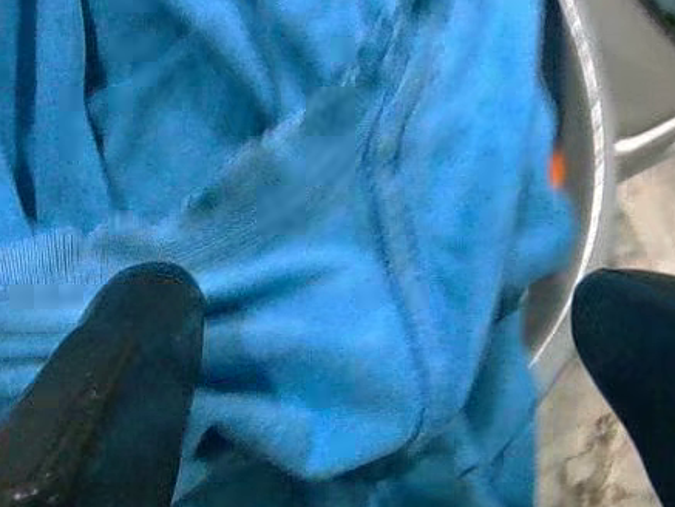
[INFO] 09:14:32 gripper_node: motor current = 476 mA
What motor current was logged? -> The logged motor current was 476 mA.
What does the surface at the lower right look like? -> It is a pale, mottled surface with brownish, stone-like patches.
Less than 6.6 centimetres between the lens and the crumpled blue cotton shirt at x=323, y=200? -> No
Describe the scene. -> A crumpled blue garment with seams and a ribbed band fills most of the view. Two dark gripper fingers reach in from the bottom left and the right. On the right, a curved, light grey rim stands out against a mottled, pale surface, with a small orange spot near it.
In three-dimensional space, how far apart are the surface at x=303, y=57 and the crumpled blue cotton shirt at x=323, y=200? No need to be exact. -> 3 centimetres
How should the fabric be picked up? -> Pinch a raised fold firmly between the fingers and lift slowly so that it doesn't snag on the rim.
